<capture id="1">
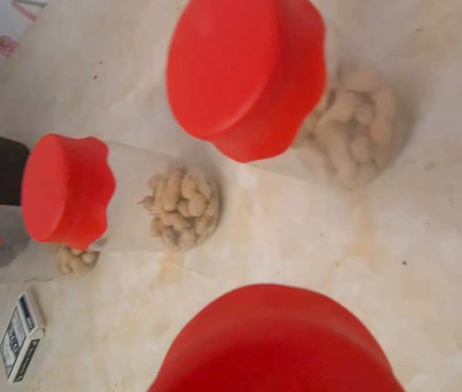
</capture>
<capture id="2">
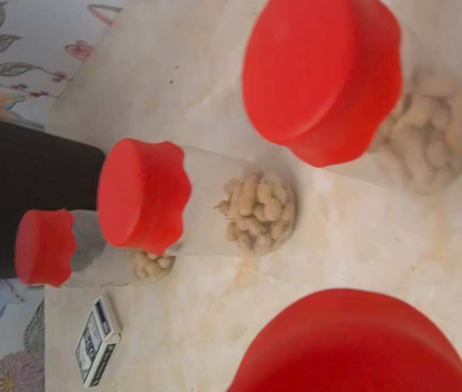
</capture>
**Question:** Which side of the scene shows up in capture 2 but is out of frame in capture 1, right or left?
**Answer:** left

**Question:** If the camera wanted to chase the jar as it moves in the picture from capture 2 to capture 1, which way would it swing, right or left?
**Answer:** left

